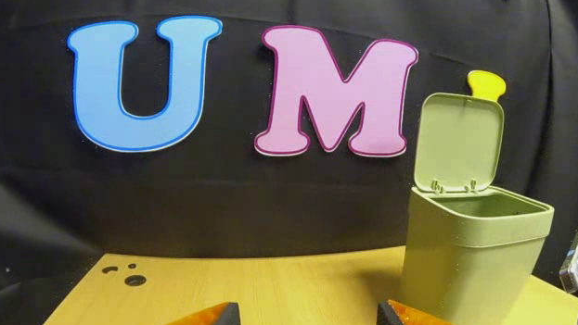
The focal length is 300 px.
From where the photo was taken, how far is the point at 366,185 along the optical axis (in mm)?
659

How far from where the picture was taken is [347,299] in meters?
0.537

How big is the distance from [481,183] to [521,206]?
11.9 centimetres

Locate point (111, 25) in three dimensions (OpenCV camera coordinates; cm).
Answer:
(-35.3, -31.1, 45.2)

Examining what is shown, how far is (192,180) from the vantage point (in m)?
0.601

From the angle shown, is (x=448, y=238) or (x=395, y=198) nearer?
(x=448, y=238)

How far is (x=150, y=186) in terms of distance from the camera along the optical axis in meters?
0.590

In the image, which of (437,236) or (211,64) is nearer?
(437,236)

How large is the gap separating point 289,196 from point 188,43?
42.3cm

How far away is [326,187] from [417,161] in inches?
8.92

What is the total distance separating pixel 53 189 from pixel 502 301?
938 millimetres

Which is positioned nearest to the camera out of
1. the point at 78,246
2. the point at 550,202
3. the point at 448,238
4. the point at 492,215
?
the point at 448,238

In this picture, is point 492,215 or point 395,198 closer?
point 492,215

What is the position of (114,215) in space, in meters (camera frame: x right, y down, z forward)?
(-0.405, 0.133, 0.593)

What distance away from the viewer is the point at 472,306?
34.0cm

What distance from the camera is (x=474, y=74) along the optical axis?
0.642 meters

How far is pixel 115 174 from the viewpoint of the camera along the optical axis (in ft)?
1.860

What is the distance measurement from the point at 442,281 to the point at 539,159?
31.28 inches

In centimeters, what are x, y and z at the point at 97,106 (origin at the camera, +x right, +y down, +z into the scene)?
(-38.1, -13.0, 49.5)

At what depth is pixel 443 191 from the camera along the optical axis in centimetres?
50.7

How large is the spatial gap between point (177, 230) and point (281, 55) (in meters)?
0.486

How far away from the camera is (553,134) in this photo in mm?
718

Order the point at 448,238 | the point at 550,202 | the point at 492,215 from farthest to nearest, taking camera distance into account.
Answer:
the point at 550,202
the point at 492,215
the point at 448,238
